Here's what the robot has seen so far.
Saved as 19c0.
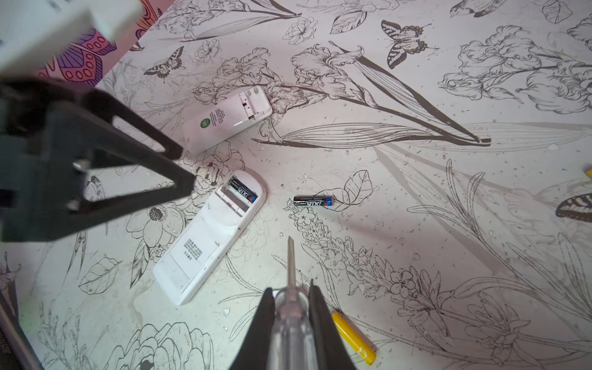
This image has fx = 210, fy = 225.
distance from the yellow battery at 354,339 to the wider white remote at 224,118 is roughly 27.8 cm
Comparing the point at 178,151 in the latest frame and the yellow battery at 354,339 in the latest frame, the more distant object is the point at 178,151 in the latest frame.
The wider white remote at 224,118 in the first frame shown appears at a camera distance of 29.1 cm.
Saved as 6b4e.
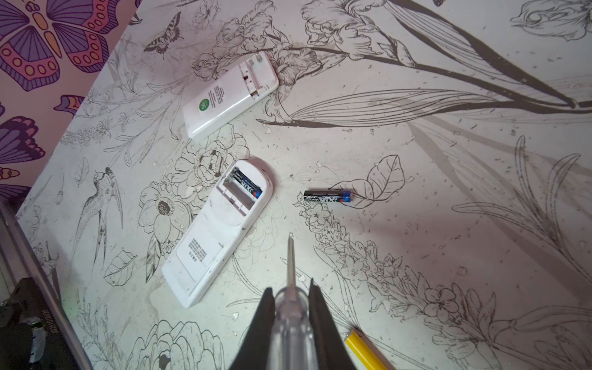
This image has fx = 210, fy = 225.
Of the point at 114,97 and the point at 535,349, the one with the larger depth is the point at 114,97.
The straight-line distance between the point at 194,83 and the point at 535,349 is 40.9 cm.
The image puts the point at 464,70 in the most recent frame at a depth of 18.2 cm.
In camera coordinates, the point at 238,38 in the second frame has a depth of 29.3 cm.
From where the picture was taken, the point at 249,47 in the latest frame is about 28.2 cm away.
